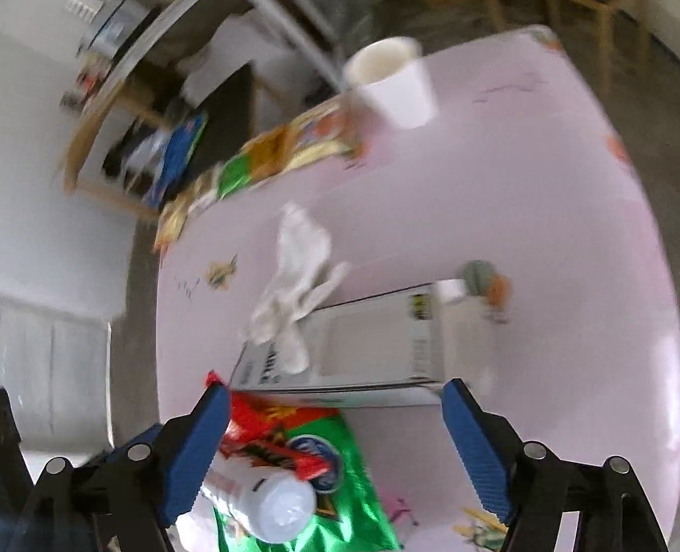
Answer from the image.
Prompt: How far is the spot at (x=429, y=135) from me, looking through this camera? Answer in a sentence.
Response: From the lens, the spot at (x=429, y=135) is about 25.0 centimetres away.

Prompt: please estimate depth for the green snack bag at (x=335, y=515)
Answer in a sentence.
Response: The estimated depth of the green snack bag at (x=335, y=515) from the camera is 17.8 centimetres.

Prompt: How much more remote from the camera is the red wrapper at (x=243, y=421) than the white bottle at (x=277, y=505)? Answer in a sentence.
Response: Subtracting the depth of the white bottle at (x=277, y=505) from that of the red wrapper at (x=243, y=421) gives 5.3 centimetres.

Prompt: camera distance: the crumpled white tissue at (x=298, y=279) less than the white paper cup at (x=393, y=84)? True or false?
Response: false

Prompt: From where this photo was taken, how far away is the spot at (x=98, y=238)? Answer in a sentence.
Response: From the viewpoint of this photo, the spot at (x=98, y=238) is 158.9 centimetres away.

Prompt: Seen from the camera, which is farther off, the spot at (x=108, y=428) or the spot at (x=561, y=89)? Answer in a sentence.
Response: When the spot at (x=108, y=428) and the spot at (x=561, y=89) are compared by camera distance, the farther is the spot at (x=108, y=428).

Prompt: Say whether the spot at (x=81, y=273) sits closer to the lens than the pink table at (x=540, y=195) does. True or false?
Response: false

